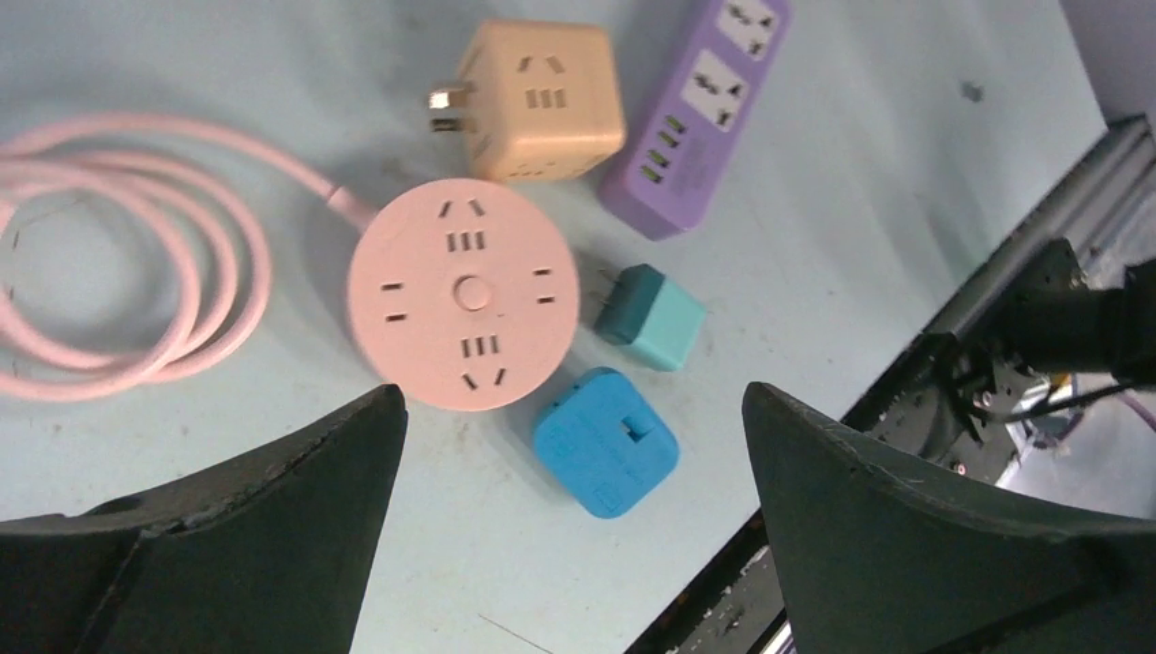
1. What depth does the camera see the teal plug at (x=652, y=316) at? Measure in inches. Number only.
11.5
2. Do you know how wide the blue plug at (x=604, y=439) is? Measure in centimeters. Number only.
5.6
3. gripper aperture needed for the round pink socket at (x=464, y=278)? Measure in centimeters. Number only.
9.8
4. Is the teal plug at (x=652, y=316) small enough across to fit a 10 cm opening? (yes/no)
yes
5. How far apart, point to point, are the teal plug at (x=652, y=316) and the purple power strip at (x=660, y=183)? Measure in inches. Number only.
2.6
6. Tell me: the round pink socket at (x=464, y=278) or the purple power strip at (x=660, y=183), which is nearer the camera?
round pink socket
